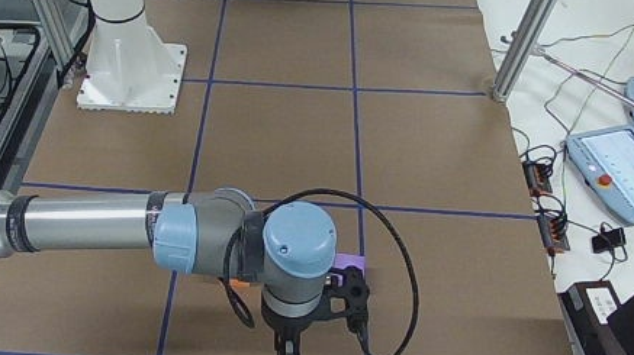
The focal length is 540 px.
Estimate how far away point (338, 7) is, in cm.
168.7
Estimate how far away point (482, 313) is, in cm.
108.2
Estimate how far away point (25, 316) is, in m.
1.076
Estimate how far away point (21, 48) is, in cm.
266.4
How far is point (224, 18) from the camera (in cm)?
164.3
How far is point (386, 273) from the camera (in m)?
1.135
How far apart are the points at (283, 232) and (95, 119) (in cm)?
99.9
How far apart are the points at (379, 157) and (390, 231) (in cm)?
21.8
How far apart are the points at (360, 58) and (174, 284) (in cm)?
86.6
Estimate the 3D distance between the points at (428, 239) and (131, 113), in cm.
80.8
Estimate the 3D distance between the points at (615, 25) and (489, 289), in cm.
127.5
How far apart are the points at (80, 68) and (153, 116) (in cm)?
26.1
